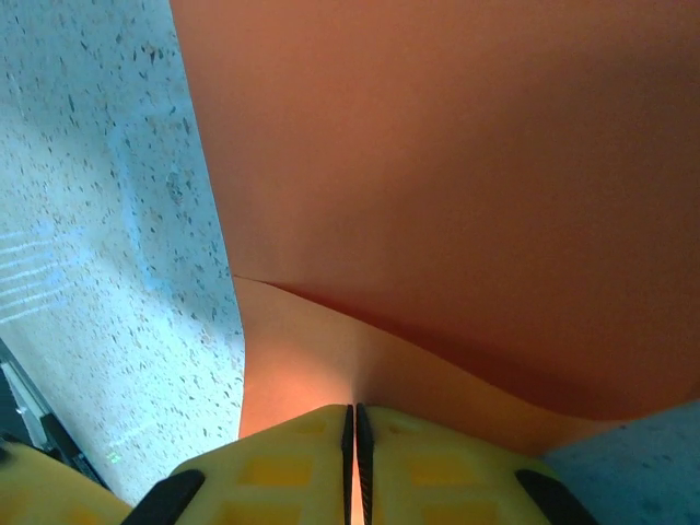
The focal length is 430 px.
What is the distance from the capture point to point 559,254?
0.055 meters

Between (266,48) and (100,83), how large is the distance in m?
0.077

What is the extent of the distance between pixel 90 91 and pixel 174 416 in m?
0.125

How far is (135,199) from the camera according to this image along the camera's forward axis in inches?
5.29

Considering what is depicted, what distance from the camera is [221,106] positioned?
9.1cm

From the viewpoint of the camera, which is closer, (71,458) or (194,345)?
(194,345)

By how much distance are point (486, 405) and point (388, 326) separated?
0.84 inches

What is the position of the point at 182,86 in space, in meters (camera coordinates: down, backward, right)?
(-0.042, -0.098, -0.039)

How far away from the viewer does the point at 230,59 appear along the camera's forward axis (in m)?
0.084

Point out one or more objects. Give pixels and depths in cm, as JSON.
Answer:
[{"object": "paper", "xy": [438, 164], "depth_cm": 6.2}]

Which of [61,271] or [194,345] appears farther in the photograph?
[61,271]

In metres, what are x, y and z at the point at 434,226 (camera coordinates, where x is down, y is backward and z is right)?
(-0.006, -0.066, 0.013)

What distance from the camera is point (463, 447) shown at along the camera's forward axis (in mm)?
69

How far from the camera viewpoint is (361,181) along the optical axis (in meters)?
0.073

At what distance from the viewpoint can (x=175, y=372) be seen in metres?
0.159

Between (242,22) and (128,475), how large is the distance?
0.296 meters

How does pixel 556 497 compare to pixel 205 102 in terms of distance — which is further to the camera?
pixel 205 102

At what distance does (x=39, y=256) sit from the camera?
243 millimetres
